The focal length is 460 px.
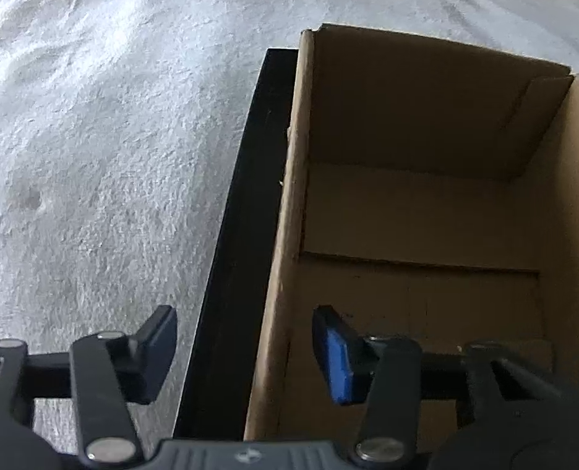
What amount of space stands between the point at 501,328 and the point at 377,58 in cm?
13.8

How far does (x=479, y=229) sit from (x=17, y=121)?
1.073 ft

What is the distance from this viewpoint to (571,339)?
0.559 ft

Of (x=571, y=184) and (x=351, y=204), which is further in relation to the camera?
(x=351, y=204)

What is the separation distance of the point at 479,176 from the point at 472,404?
0.20 meters

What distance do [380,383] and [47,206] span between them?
0.778ft

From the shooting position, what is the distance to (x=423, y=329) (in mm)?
203

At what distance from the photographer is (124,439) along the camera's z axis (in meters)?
0.06

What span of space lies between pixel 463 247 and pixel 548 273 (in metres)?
0.05

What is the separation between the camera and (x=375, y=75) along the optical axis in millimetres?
198

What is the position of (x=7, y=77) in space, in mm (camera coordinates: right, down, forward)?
(-255, -142, 344)

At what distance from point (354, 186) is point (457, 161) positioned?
6.0cm

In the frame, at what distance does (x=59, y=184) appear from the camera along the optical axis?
0.847 feet

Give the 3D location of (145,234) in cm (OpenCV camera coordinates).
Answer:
(-7.6, 0.0, 23.7)

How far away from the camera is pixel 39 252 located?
22.8 centimetres

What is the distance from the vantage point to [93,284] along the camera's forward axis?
0.22 meters

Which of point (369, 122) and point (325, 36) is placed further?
point (369, 122)

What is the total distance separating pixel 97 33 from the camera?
1.267 ft

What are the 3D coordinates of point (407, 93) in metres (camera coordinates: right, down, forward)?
(0.057, -0.065, 0.204)

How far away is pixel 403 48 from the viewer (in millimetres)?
185

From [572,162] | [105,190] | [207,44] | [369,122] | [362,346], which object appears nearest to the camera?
[362,346]

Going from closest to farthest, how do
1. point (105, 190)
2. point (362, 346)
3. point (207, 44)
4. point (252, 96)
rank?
point (362, 346) < point (105, 190) < point (252, 96) < point (207, 44)
